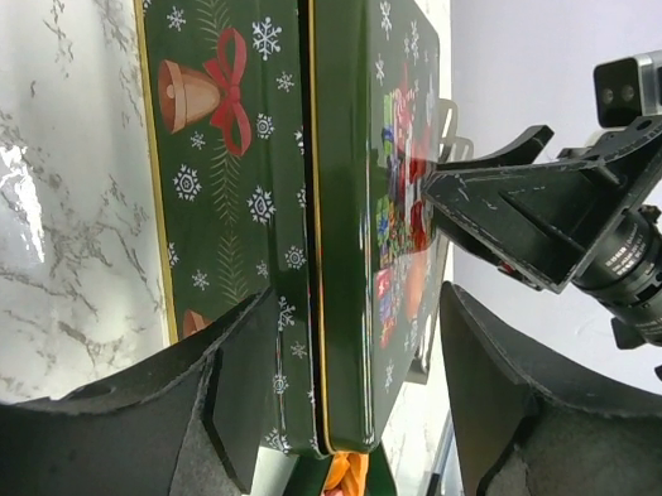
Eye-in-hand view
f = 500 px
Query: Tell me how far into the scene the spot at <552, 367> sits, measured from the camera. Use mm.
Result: 82 mm.
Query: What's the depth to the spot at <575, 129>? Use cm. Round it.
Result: 63 cm.
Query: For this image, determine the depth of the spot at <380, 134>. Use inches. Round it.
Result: 6 in.
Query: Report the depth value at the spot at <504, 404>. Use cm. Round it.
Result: 8 cm.
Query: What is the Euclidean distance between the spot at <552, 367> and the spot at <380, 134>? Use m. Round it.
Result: 0.09 m.
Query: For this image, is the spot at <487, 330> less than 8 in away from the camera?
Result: Yes.
